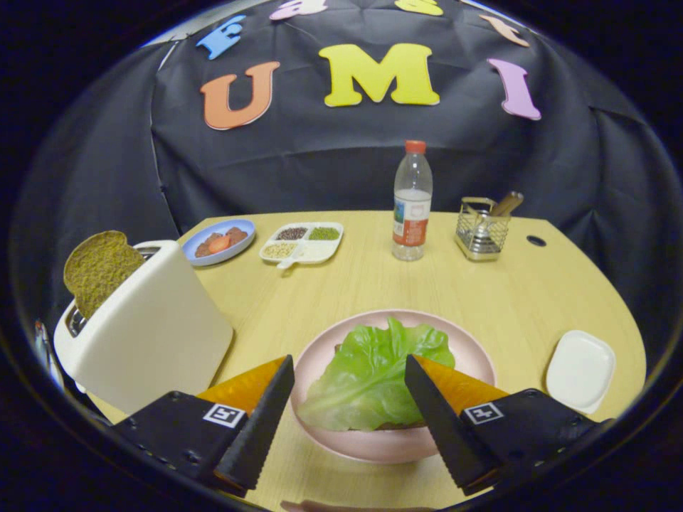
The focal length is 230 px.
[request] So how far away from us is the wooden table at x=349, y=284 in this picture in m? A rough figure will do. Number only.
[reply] 0.36
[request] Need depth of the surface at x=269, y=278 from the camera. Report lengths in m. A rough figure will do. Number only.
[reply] 0.40
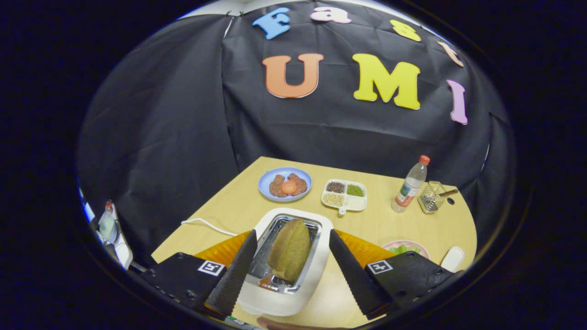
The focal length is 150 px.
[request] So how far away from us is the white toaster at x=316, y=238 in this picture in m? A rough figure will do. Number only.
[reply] 0.19
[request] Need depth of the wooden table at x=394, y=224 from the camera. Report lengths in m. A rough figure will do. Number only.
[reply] 0.36
